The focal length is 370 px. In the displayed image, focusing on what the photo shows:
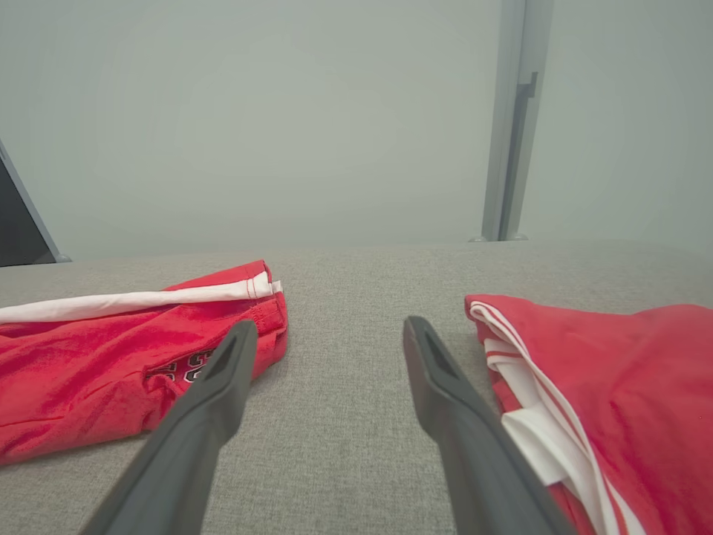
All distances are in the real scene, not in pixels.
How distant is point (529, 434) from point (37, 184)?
0.985m

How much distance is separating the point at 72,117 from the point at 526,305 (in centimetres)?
83.3

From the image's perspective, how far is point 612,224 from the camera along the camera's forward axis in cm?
67.4

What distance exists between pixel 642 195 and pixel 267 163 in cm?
64.3

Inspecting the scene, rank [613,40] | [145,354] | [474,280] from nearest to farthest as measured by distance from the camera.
1. [145,354]
2. [474,280]
3. [613,40]

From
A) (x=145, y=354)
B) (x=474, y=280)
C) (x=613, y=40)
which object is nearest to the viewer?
(x=145, y=354)

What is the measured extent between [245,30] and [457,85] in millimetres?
341

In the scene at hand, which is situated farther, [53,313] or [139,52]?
[139,52]

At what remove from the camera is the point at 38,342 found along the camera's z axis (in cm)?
22.2

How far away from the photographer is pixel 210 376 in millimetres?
82

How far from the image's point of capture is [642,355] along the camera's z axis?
183mm

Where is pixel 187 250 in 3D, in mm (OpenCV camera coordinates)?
(-368, -39, 770)

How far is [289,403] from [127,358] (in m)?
0.115

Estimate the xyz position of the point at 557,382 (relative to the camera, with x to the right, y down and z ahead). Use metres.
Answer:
(0.096, 0.055, 0.179)

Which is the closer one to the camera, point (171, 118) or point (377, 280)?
point (377, 280)

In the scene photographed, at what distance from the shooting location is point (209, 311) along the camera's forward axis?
26.9 cm

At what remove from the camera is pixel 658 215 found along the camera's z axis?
26.03 inches

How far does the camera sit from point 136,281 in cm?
38.4

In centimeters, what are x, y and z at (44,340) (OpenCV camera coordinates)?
(-21.1, 4.9, 22.4)

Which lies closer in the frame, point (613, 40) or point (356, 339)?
point (356, 339)

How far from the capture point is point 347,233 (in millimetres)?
722

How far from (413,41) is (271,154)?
286mm

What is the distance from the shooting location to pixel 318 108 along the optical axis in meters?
0.627
